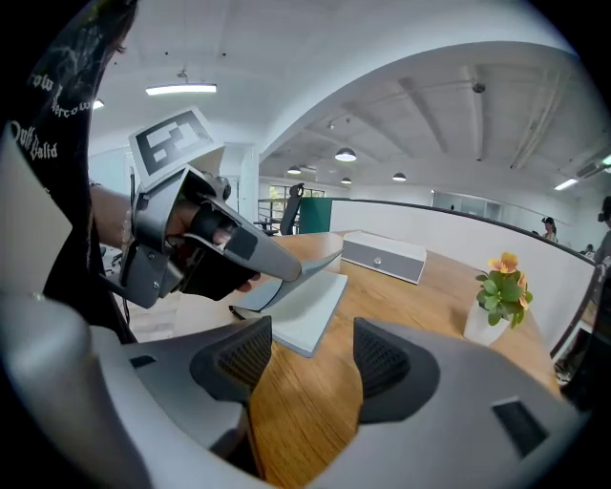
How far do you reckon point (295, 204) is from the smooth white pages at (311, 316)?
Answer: 1.498 m
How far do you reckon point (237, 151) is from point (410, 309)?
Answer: 4.717 m
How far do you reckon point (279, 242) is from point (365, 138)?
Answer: 5.218 m
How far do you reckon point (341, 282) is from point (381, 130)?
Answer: 5.117 m
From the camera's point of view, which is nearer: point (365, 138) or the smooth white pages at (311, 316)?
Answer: The smooth white pages at (311, 316)
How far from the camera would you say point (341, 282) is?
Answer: 0.328 m
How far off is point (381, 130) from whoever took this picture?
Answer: 3.336 m
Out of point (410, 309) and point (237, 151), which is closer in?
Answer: Point (410, 309)
